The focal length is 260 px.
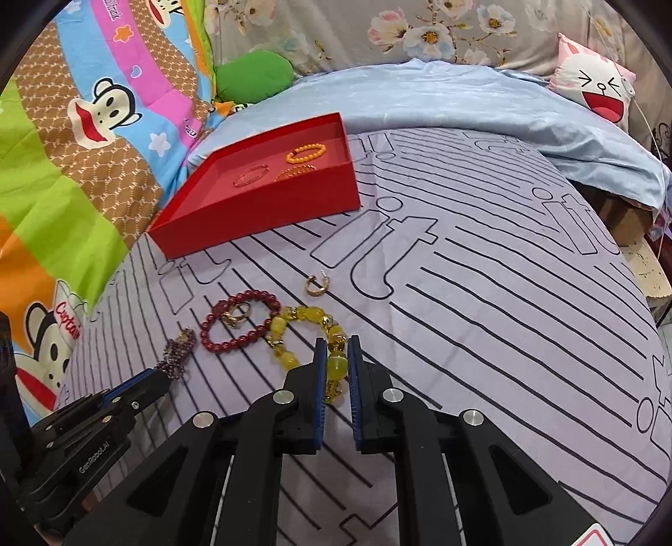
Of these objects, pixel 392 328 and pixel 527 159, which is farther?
pixel 527 159

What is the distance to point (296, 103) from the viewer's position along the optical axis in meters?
0.565

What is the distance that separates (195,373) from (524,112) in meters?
0.636

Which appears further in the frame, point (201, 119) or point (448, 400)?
point (201, 119)

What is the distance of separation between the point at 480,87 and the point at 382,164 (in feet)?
1.728

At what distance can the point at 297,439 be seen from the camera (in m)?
0.061

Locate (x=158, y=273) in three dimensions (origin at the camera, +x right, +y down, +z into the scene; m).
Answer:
(-0.218, -0.011, 0.263)

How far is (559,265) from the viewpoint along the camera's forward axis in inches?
5.85

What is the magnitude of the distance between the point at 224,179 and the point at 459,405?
0.452 metres

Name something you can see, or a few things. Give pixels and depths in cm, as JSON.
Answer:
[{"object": "red cardboard tray", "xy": [269, 210], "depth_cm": 23.5}]

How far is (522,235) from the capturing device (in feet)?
0.578

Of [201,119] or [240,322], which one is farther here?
[201,119]

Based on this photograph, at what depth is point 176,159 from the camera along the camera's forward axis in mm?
456

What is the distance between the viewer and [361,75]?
0.755 meters

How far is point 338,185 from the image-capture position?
8.67 inches

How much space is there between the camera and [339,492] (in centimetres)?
10.3

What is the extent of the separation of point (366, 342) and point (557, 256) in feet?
0.557

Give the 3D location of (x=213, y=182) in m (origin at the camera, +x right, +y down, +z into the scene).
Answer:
(-0.215, -0.173, 0.391)
